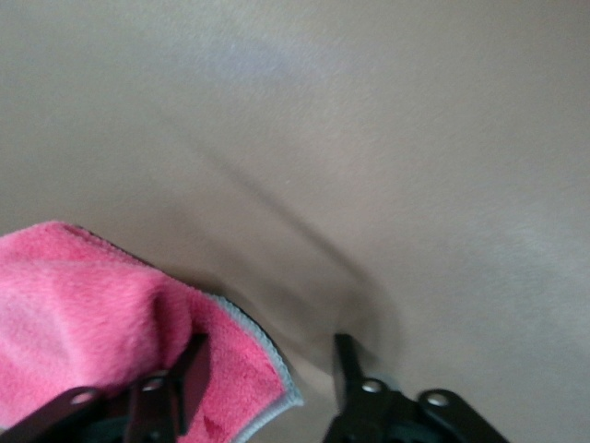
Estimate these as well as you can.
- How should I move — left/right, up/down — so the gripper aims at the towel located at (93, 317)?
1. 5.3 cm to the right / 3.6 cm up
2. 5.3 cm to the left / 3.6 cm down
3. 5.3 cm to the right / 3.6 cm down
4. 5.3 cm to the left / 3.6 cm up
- 4. 5.3 cm to the left / 3.6 cm up
